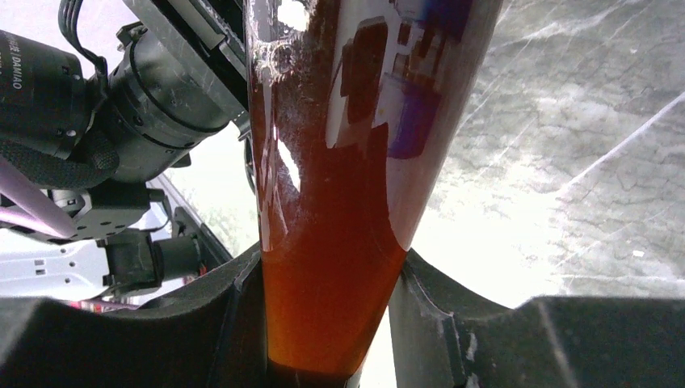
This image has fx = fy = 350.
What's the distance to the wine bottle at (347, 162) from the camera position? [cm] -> 8.3
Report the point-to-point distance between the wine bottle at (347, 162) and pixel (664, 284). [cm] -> 19.6
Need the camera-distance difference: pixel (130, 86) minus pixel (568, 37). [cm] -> -3.3
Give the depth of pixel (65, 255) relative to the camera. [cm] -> 39.6
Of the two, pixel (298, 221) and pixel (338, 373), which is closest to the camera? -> pixel (298, 221)
